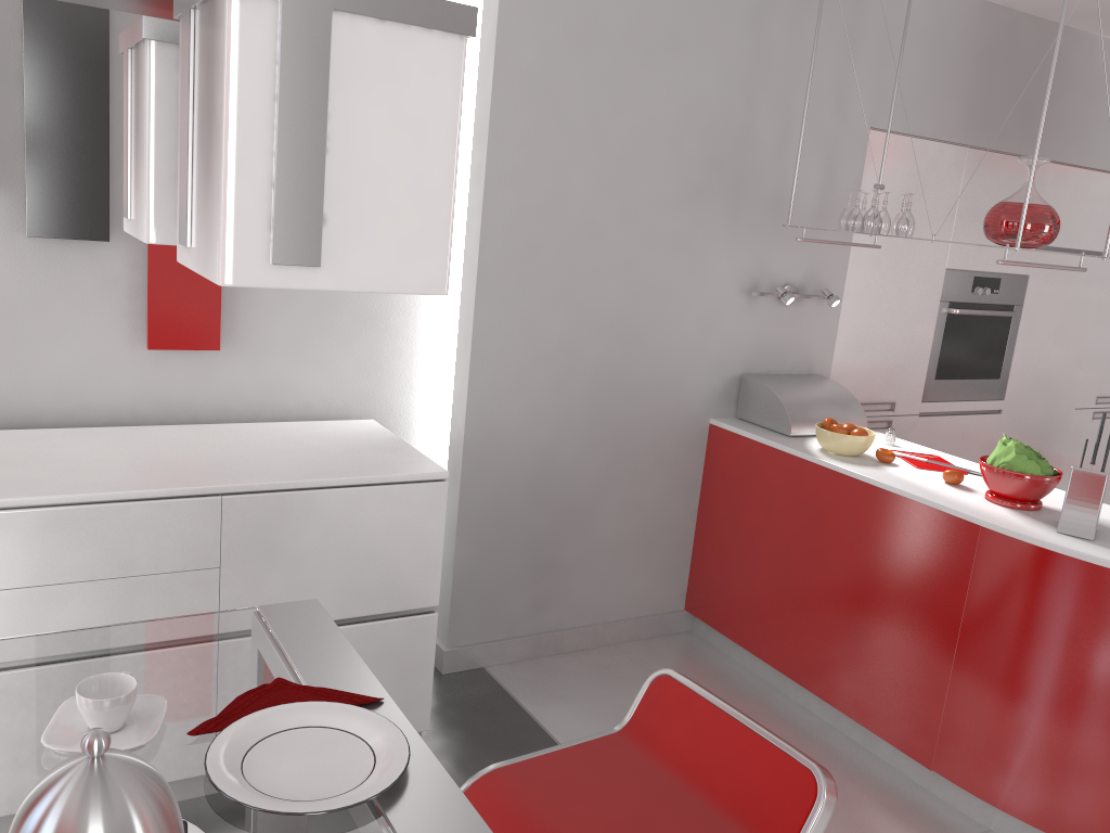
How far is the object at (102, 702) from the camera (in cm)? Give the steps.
Edges: (75, 697), (136, 697)
Real size ≈ 6.8 cm
Apparent size = 136 − 75 = 61 px
Focal length ≈ 960 px
Distance from the camera = focal length × real size / apparent size = 960 × 6.8 / 61 = 107.0 cm
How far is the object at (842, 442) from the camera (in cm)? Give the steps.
Edges: (816, 436), (873, 442)
Real size ≈ 20.0 cm
Apparent size = √((873 − 816)² + (442 − 436)²) = 57 px
Distance from the camera = focal length × real size / apparent size = 960 × 20.0 / 57 = 336.8 cm
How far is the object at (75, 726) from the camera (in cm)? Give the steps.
Edges: (47, 726), (163, 721)
Real size ≈ 12.9 cm
Apparent size = √((163 − 47)² + (726 − 721)²) = 116 px
Distance from the camera = focal length × real size / apparent size = 960 × 12.9 / 116 = 106.8 cm
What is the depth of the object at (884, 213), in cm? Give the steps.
Edges: (887, 192), (884, 235)
Real size ≈ 14.9 cm
Apparent size = √((887 − 884)² + (235 − 192)²) = 43 px
Distance from the camera = focal length × real size / apparent size = 960 × 14.9 / 43 = 332.7 cm
